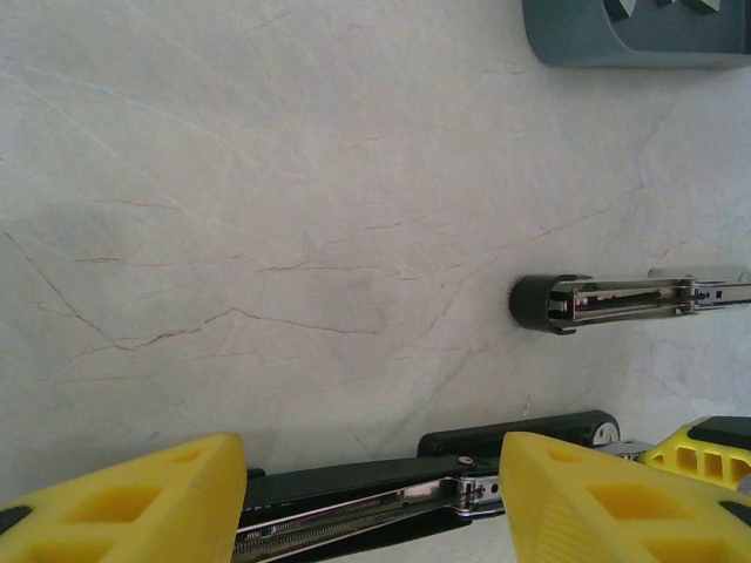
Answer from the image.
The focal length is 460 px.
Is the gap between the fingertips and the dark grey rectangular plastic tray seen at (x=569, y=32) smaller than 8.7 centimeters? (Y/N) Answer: N
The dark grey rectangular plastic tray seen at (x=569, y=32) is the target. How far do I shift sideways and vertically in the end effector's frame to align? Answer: 8.8 centimeters right and 8.4 centimeters up
